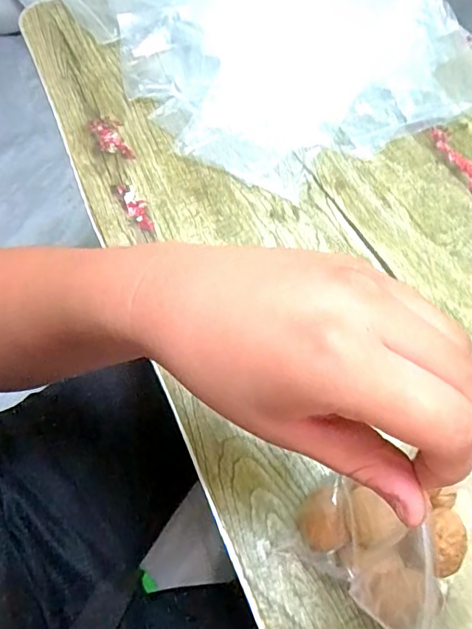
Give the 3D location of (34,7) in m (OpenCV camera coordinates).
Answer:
(-0.272, -0.413, 0.606)

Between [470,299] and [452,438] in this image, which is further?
[470,299]

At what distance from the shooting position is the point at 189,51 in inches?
22.08

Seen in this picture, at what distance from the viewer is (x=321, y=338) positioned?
0.465 ft

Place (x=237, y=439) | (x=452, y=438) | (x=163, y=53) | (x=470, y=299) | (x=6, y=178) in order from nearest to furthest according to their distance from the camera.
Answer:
(x=452, y=438), (x=237, y=439), (x=470, y=299), (x=163, y=53), (x=6, y=178)

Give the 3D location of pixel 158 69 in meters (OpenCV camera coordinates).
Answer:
(-0.091, -0.290, 0.538)

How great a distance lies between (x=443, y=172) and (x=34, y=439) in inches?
19.57

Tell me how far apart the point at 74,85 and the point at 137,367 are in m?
0.34

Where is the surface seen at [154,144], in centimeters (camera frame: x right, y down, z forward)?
(-8.9, -18.5, 49.9)

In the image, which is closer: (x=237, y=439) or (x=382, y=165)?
(x=237, y=439)

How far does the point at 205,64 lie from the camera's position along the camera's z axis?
1.810ft

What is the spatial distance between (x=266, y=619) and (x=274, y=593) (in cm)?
1.5

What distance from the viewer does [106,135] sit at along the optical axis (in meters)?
0.50

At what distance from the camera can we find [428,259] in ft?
1.45

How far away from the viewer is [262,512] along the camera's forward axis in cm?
33.5

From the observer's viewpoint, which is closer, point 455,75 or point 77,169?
point 77,169

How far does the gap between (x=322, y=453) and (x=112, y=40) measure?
59.7cm

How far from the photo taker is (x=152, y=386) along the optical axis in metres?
0.52

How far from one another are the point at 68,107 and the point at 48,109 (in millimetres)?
1109

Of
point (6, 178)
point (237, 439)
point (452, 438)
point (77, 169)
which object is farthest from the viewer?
point (6, 178)

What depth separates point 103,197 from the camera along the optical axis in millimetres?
464

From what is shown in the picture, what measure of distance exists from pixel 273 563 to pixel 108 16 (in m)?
0.67

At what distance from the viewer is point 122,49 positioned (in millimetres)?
565
